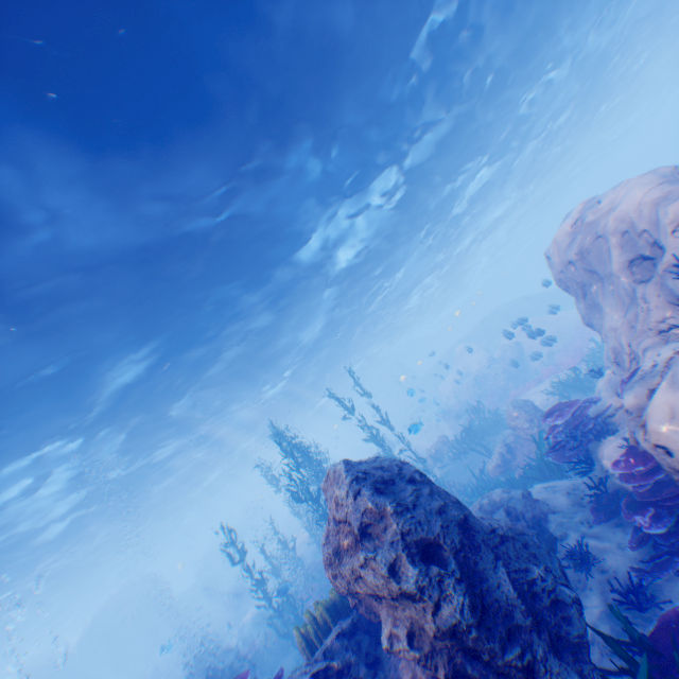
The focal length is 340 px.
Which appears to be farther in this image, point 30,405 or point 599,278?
point 30,405

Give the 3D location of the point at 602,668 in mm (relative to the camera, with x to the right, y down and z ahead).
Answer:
(3039, 3813, 3930)

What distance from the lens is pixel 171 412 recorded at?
60.8 ft

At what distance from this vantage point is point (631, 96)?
3431 cm

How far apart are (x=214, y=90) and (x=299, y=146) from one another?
3.32 meters

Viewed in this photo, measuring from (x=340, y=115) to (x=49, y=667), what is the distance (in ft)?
141

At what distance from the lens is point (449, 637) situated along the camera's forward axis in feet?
12.8

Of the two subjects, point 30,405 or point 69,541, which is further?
point 69,541

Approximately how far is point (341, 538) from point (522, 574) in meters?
2.42

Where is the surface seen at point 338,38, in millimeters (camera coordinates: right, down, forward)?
(-14, -7856, 8867)

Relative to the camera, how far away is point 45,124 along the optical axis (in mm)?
6289

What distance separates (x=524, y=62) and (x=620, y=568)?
19996mm

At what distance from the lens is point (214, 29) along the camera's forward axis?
693 cm

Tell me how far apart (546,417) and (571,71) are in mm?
22926

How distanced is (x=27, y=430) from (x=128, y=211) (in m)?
9.33

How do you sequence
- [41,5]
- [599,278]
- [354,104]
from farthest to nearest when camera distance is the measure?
1. [354,104]
2. [599,278]
3. [41,5]

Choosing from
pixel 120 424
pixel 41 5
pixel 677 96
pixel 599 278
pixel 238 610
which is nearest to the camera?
pixel 41 5

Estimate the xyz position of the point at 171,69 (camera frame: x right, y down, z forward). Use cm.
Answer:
(-344, -553, 695)

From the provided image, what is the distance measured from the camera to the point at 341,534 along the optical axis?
5.03 metres

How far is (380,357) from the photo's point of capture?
51344 millimetres

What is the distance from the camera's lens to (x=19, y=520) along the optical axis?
53.7ft

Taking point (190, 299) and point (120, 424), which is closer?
point (190, 299)

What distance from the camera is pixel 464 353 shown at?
1432 inches
